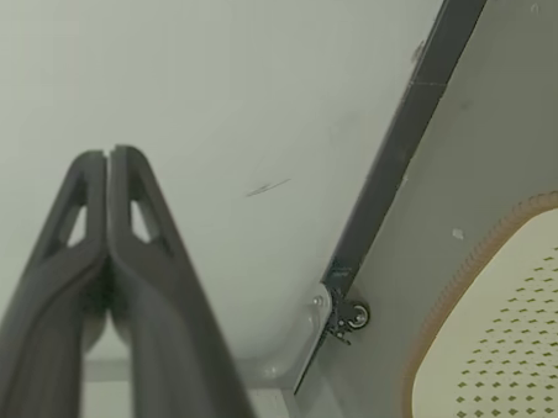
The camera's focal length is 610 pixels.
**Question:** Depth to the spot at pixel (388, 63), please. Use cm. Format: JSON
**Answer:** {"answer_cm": 70.5}

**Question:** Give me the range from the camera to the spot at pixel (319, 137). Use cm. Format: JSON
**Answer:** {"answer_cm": 74.6}

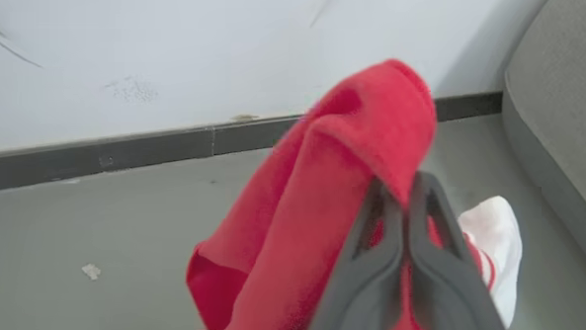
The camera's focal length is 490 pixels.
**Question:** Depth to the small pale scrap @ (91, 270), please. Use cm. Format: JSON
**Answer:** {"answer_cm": 48.1}

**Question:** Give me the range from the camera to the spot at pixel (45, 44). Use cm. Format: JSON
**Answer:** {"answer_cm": 42.7}

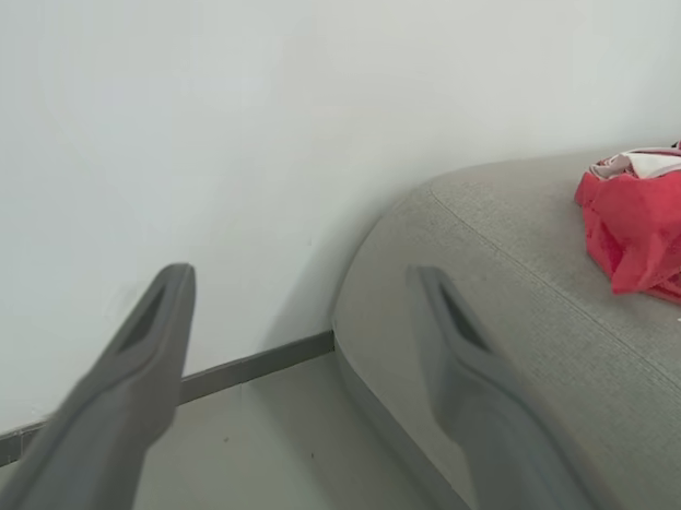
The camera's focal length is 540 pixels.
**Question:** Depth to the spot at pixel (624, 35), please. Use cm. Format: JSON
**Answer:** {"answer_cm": 71.1}

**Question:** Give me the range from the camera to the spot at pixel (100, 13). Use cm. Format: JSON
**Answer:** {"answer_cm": 31.8}

